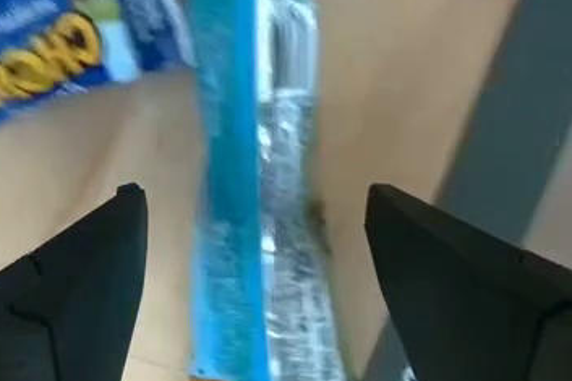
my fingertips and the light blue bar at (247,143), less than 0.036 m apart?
Yes
